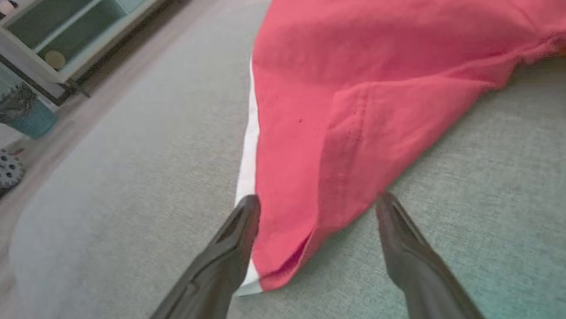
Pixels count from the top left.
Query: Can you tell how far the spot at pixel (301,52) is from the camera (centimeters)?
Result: 20.1 cm
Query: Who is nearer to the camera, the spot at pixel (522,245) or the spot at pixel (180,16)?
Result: the spot at pixel (522,245)
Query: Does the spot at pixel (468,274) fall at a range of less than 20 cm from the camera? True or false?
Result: true
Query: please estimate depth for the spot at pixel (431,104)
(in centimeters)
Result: 13.7 cm
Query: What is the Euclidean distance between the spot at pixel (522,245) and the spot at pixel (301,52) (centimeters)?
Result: 16.7 cm
